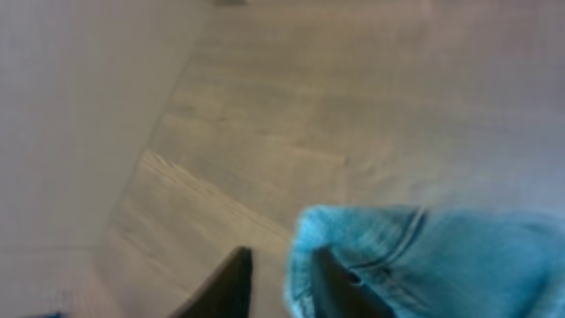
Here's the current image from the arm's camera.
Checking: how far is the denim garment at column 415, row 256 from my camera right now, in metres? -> ~0.282 m
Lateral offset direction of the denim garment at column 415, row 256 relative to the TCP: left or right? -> right
